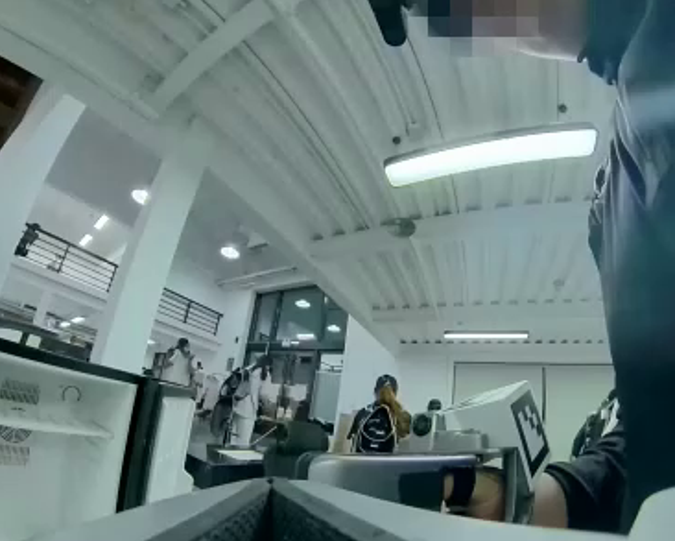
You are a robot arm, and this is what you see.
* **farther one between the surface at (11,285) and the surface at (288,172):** The surface at (11,285)
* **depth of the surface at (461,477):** 0.13 meters
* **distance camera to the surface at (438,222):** 2.54 meters
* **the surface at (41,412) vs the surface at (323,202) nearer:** The surface at (41,412)
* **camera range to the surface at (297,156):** 2.13 meters
